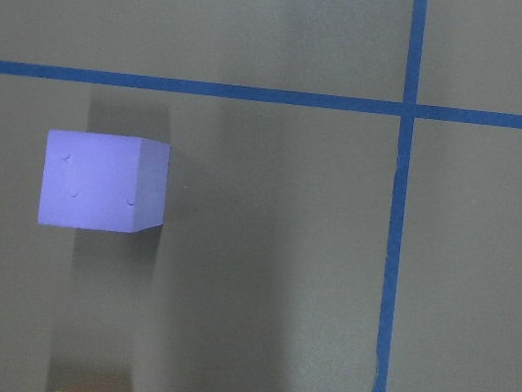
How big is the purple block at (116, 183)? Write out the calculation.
Real size ~ 8.0 cm
Edge pixels: (43, 176), (165, 188)
Size in the image = sqrt((165 - 43)**2 + (188 - 176)**2) = 123 px
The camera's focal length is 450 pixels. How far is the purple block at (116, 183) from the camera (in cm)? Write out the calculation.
Depth = focal length * real size / size in the image = 450 * 8.0 / 123 = 29.3 cm
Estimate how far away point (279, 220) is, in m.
0.34
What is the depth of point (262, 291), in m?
0.34
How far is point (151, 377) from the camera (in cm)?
33.7
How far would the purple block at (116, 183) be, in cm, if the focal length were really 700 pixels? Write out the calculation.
Depth = focal length * real size / size in the image = 700 * 8.0 / 123 = 45.5 cm
